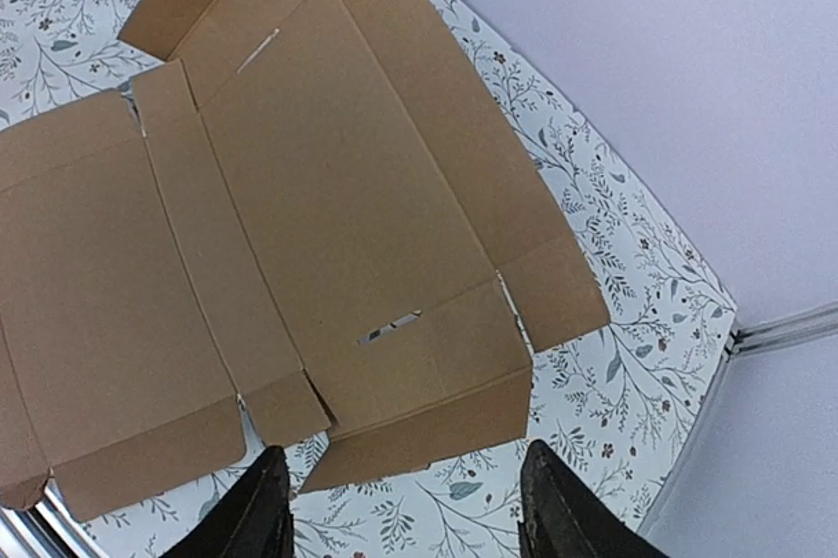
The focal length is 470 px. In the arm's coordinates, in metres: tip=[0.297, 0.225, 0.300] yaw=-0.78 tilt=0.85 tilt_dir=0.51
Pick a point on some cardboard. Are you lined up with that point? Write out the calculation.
Cardboard: at (319, 179)
Spot straight below the gripper: (298, 419)
Error right in the image ≈ 0.003 m
Error up in the image ≈ 0.175 m
Image right, in the arm's axes = (cos(yaw), sin(yaw)) = (cos(-0.78), sin(-0.78)) = (0.711, -0.703)
Image up, in the arm's axes = (-sin(yaw), cos(yaw)) = (0.703, 0.711)
Move = error right · image right + error up · image up = 0.003 · (0.711, -0.703) + 0.175 · (0.703, 0.711) = (0.125, 0.122) m
New position = tip + move = (0.297, 0.225) + (0.125, 0.122) = (0.422, 0.347) m
Distance to move = √(0.125² + 0.122²) = 0.175 m
Lined up (within 0.02 m)? 0.175 ≥ 0.02, so no
